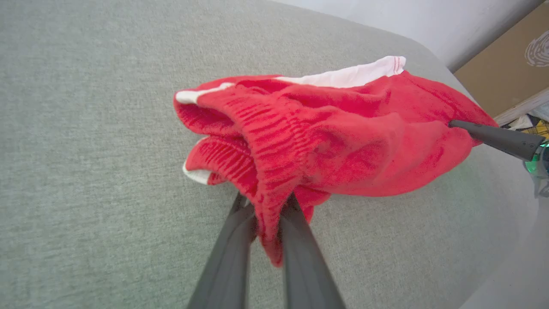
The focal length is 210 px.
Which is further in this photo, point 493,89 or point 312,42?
point 493,89

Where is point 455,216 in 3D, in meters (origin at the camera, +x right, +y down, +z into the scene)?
(0.215, 0.060, 0.241)

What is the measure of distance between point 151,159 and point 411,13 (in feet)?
2.567

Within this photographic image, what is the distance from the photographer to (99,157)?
12.6 cm

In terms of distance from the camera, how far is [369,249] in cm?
17.9

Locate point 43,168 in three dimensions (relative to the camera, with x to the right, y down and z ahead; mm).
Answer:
(-131, 1, 114)

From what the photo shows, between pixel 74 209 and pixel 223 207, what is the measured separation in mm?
82

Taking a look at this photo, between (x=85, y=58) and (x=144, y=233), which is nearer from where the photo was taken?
(x=144, y=233)

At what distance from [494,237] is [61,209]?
16.92 inches

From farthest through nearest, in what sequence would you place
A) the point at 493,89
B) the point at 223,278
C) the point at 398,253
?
the point at 493,89 → the point at 398,253 → the point at 223,278

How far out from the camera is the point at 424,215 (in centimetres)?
22.0

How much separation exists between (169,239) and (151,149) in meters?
0.060

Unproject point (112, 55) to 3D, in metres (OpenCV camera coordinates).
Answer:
(-0.127, -0.087, 0.161)

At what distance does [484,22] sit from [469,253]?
35.79 inches

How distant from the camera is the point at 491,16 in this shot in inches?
25.94

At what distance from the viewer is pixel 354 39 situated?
1.146ft

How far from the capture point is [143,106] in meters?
0.150

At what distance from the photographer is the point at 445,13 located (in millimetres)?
606

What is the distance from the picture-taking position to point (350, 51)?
1.030ft

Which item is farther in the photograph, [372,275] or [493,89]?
[493,89]

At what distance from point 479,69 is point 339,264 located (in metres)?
1.071

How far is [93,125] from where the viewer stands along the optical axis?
132 mm

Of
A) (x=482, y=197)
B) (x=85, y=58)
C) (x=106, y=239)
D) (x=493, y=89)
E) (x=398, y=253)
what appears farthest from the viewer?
(x=493, y=89)
